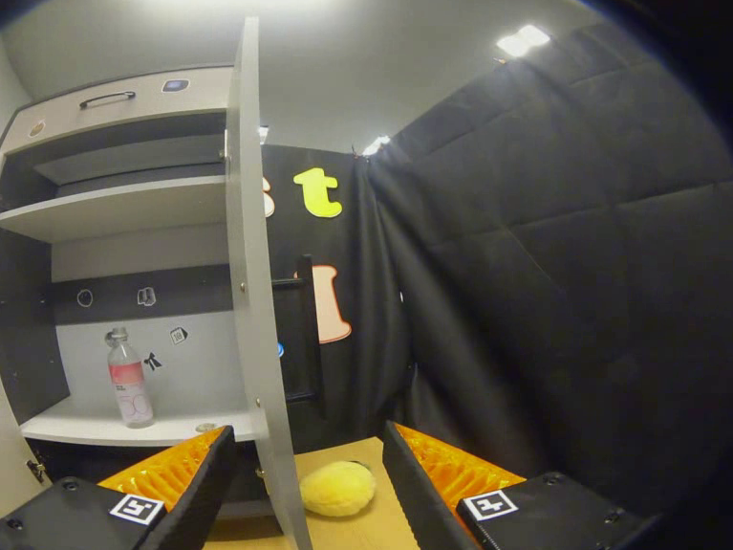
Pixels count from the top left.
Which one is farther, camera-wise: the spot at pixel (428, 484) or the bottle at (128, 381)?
The bottle at (128, 381).

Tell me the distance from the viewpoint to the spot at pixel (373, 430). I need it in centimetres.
107.8 cm.

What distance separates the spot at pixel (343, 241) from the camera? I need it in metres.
1.264 m.

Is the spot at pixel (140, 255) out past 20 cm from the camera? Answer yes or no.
Yes.

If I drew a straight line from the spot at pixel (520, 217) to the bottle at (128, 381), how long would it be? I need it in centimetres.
95.7 cm.

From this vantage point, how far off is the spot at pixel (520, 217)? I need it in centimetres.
76.3 cm.

